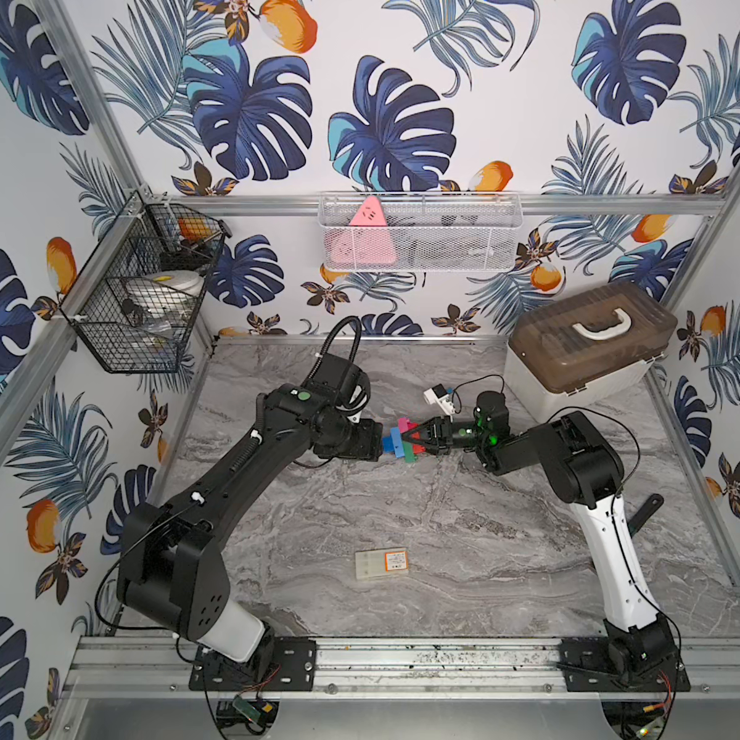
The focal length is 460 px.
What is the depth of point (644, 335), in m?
0.966
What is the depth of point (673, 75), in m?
0.786
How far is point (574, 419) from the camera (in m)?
0.723
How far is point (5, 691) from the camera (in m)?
0.628
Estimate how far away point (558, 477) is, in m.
0.673
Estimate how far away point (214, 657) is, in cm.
69.3
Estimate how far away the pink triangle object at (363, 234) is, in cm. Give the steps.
Edge pixels: (363, 203), (363, 264)
Physical size ≈ 11.5 cm
Size in pixels = 264 - 203 = 61 px
Depth = focal length * physical size / size in pixels = 460 * 11.5 / 61 = 86.7 cm
